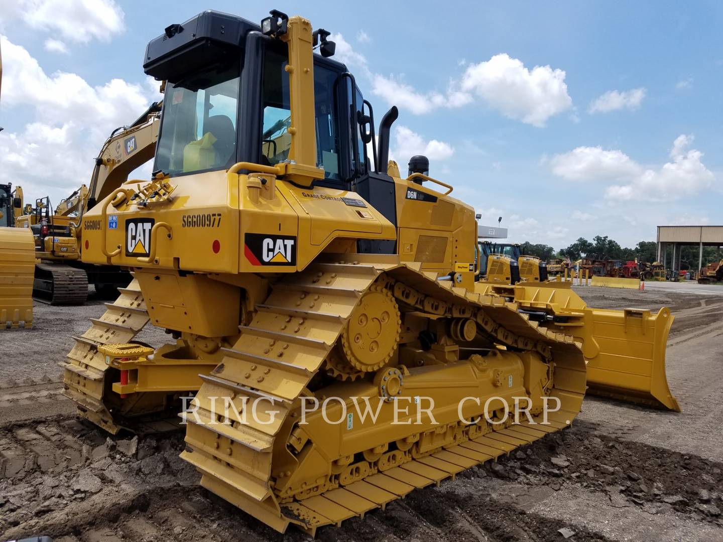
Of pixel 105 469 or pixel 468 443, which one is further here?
pixel 468 443

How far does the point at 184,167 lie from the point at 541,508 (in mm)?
3698

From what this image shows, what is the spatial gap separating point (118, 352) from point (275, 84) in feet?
7.52

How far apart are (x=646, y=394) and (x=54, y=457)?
20.0ft

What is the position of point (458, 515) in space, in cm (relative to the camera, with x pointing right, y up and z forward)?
(64, -162, 354)

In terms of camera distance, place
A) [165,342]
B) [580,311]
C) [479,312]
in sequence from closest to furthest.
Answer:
[479,312] → [580,311] → [165,342]

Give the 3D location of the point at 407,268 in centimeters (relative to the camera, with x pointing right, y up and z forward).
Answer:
(31, 2, 354)

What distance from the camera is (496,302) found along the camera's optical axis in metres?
4.50

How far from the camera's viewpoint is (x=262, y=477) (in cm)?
289

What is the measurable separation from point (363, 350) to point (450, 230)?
2.36m

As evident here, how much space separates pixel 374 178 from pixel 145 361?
2.34 m

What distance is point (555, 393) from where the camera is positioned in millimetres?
5754

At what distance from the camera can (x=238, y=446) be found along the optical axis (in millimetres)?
3045

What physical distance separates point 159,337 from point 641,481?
778cm

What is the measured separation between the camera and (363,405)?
3.71 metres

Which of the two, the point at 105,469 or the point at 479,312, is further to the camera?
the point at 479,312

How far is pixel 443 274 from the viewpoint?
5.46 m

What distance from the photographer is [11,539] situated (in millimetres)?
3078

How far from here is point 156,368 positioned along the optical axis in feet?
13.3

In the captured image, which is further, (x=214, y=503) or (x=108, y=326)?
(x=108, y=326)

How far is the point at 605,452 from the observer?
4.79 meters

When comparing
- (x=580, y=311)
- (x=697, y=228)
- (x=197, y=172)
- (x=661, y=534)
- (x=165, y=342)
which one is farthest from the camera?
(x=697, y=228)

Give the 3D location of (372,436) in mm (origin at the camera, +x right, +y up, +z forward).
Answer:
(80, -1172, 3766)
